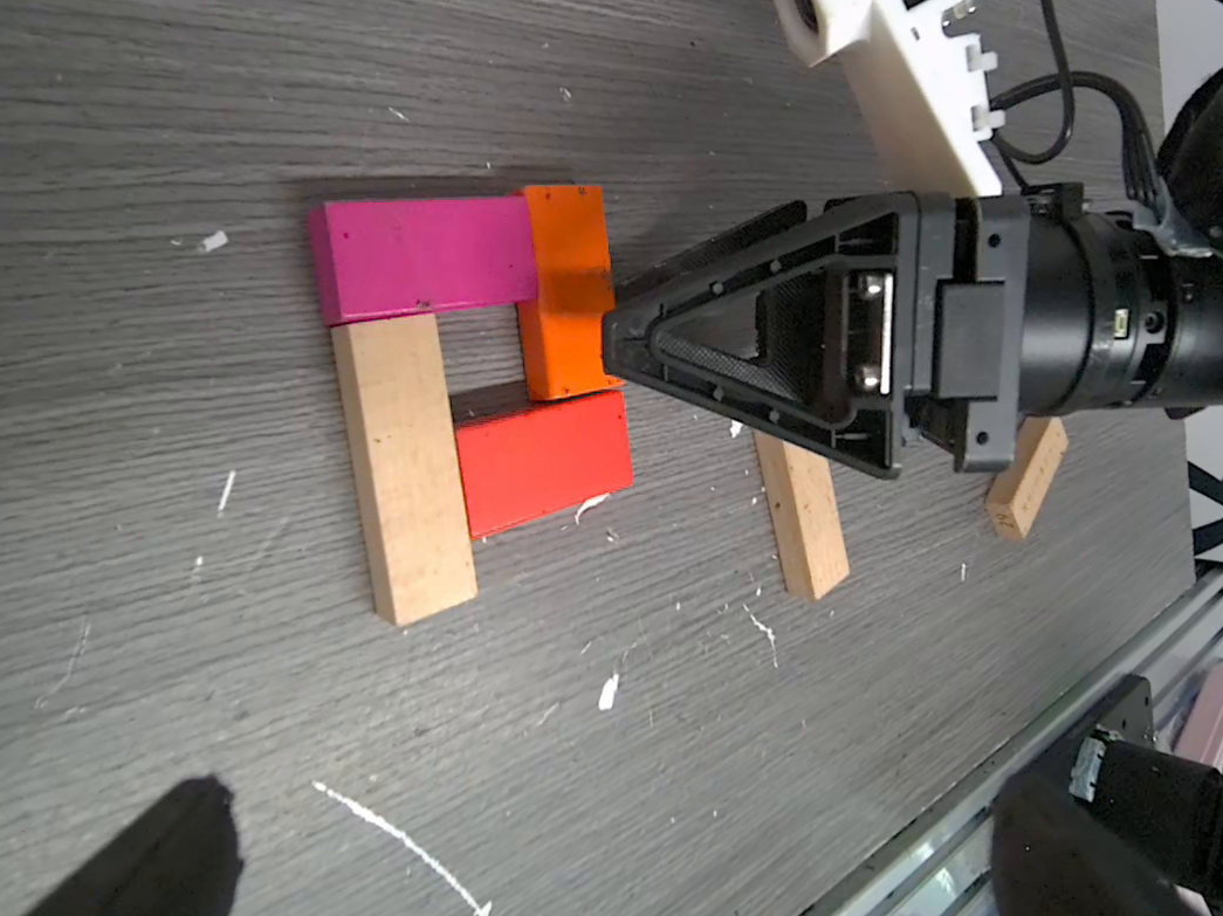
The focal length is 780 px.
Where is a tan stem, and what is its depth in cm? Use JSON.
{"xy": [405, 461], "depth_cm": 20.5}
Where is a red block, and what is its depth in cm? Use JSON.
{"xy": [541, 455], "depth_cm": 23.2}
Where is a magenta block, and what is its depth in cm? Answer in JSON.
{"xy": [423, 257], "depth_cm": 20.9}
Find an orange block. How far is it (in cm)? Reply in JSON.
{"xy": [569, 291], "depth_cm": 23.9}
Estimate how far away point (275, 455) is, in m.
0.199
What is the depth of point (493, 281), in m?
0.223
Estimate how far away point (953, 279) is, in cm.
19.2
